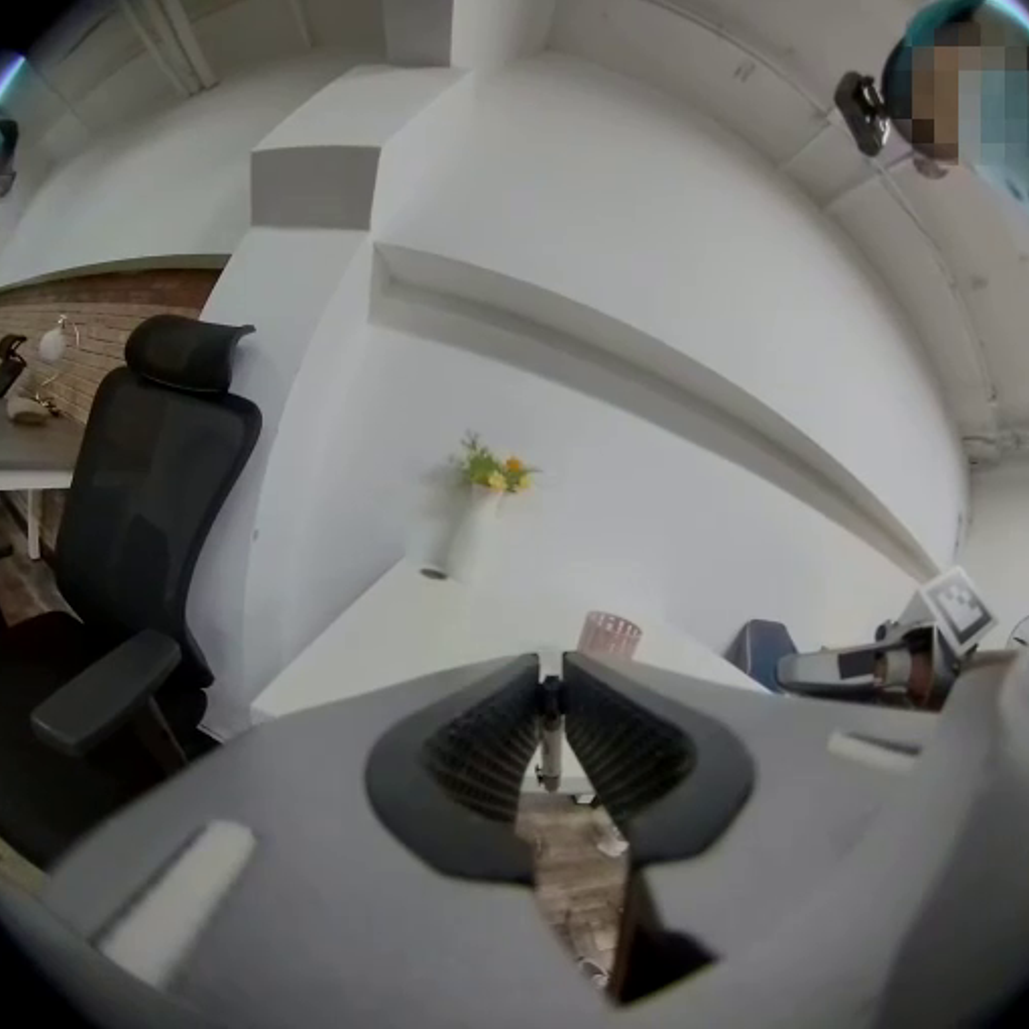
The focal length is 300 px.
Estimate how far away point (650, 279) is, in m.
0.668
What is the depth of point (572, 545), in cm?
83.5
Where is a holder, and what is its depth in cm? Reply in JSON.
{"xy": [610, 636], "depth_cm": 37.7}
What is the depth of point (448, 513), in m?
0.770
